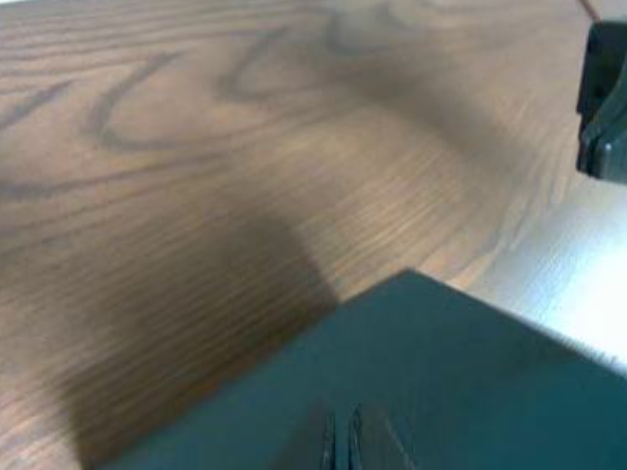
**Question:** From this vantage point, how far off is point (391, 142)?
Options: 1318 mm | 811 mm | 499 mm
**Answer:** 499 mm

**Question:** Point (295, 177) vs point (202, 379), which is nearer the lens?
Options: point (295, 177) | point (202, 379)
**Answer:** point (202, 379)

**Question:** Could you estimate how far point (381, 220) is from the camera?
Options: 458 mm | 150 mm | 262 mm | 86 mm
**Answer:** 458 mm

**Question:** Now determine: point (275, 317) or point (611, 152), which is farther from the camera?
Options: point (275, 317) | point (611, 152)
**Answer:** point (275, 317)

**Question:** What is the distance between the camera and point (589, 314)?
Options: 558 mm | 844 mm | 368 mm | 243 mm
**Answer:** 558 mm

